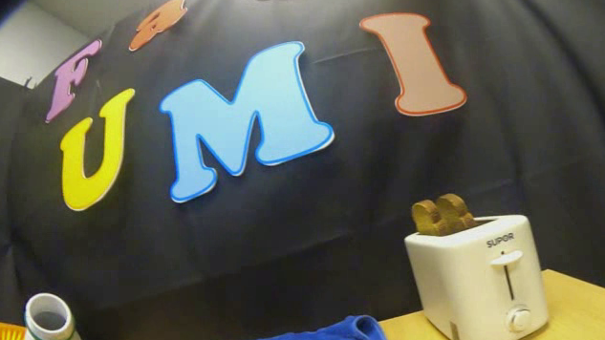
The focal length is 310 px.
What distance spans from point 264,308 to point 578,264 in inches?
25.69

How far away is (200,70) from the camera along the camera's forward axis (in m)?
0.698

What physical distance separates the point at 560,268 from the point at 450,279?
387 millimetres

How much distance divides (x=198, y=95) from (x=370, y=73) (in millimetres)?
386

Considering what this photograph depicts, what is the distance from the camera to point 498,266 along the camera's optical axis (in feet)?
0.831

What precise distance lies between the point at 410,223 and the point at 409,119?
0.242 m

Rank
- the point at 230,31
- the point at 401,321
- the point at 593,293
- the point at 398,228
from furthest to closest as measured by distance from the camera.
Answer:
the point at 230,31 → the point at 398,228 → the point at 401,321 → the point at 593,293

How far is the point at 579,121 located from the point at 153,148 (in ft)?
2.938

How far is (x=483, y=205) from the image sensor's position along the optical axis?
0.532m

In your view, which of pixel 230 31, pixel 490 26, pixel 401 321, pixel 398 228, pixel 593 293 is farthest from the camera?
pixel 230 31

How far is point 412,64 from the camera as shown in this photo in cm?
63.3

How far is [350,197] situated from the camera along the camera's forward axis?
1.857 ft

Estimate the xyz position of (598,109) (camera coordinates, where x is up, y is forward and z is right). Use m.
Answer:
(0.179, 0.353, 0.515)

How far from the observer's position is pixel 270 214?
1.889ft

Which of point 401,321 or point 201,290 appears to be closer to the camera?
point 401,321

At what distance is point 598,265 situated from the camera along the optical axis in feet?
1.115

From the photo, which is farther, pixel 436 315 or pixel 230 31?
pixel 230 31

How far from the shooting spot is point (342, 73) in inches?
25.24

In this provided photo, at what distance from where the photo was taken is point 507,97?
56.3 centimetres

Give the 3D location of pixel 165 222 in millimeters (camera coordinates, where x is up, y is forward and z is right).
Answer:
(-108, 607, -300)

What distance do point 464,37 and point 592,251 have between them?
645 millimetres

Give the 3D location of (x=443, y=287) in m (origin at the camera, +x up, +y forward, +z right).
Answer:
(-0.154, 0.302, 0.165)
